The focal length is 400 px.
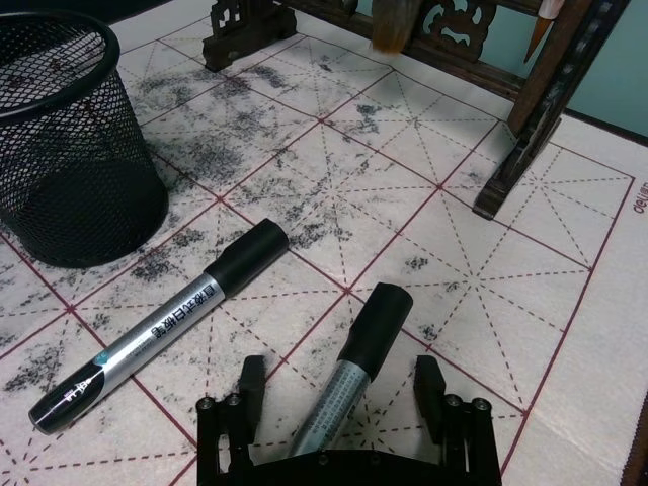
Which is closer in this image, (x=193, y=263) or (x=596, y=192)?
(x=193, y=263)

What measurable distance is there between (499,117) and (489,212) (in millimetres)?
109

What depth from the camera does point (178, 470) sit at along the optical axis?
157 mm

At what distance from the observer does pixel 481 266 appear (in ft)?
0.728

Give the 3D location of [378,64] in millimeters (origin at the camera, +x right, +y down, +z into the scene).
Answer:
(47, -157, 346)

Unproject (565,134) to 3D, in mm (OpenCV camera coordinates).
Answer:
(180, -82, 295)

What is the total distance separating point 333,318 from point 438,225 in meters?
0.089

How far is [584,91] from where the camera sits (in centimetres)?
30.9

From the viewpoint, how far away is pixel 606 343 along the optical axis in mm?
195

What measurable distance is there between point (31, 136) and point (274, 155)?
145 millimetres

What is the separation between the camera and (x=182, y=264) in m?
0.218

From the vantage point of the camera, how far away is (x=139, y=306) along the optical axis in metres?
0.201

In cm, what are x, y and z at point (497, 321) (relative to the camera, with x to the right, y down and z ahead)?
(8.8, 3.9, 20.1)

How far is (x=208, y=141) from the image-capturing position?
0.915 feet

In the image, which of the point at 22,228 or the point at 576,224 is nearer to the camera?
the point at 22,228

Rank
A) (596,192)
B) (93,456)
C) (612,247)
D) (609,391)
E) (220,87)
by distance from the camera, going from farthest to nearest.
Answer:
(220,87)
(596,192)
(612,247)
(609,391)
(93,456)

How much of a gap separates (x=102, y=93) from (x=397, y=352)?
175 millimetres

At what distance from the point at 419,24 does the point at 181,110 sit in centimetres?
18.0

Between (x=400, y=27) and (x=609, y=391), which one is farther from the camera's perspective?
(x=400, y=27)

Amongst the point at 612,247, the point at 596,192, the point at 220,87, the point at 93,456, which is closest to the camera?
the point at 93,456

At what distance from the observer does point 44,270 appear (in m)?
0.211

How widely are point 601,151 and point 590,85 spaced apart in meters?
0.060

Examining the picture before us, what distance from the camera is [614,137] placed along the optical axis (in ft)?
0.962
